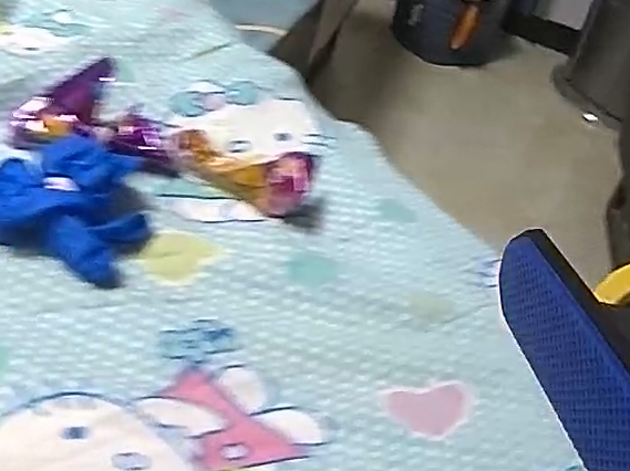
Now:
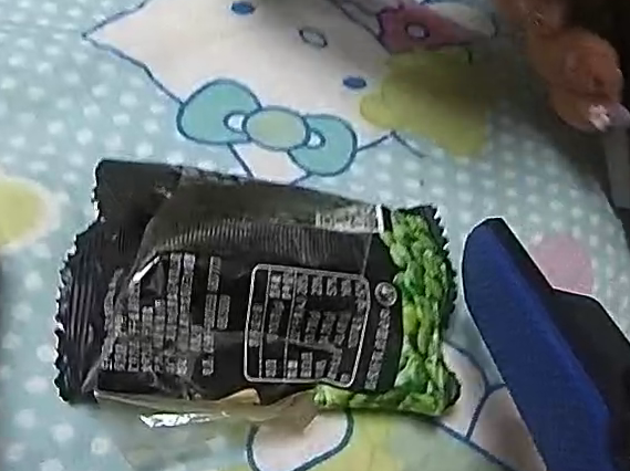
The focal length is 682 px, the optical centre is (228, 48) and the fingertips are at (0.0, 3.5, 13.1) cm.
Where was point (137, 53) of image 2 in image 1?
out of view
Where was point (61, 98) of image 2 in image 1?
out of view
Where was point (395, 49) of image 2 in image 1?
[209, 469]
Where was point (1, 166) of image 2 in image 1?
out of view
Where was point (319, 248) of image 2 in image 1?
out of view
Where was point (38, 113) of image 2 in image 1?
out of view
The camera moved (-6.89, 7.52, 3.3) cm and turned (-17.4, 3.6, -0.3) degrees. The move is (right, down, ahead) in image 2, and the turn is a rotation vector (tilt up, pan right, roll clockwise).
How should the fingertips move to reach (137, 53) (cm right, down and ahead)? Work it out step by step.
Match in image 1: out of view, so can't triangulate
Depth ≈ 16.9 cm
Right of the camera = (x - centre x) * depth / focal length = (137 - 228) * 16.9 / 682 = -2.3 cm
Down from the camera = (y - centre y) * depth / focal length = (53 - 48) * 16.9 / 682 = 0.1 cm
Offset = (right, down, depth) - fingertips = (-2.3, 0.1, 16.9) - (0.0, 3.5, 13.1) = (-2.3, -3.4, 3.8) cm
Between the fingers? no
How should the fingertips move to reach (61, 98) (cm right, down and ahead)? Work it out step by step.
Match in image 1: out of view, so can't triangulate
Depth ≈ 15.3 cm
Right of the camera = (x - centre x) * depth / focal length = (61 - 228) * 15.3 / 682 = -3.7 cm
Down from the camera = (y - centre y) * depth / focal length = (98 - 48) * 15.3 / 682 = 1.1 cm
Offset = (right, down, depth) - fingertips = (-3.7, 1.1, 15.3) - (0.0, 3.5, 13.1) = (-3.7, -2.4, 2.2) cm
Between the fingers? no
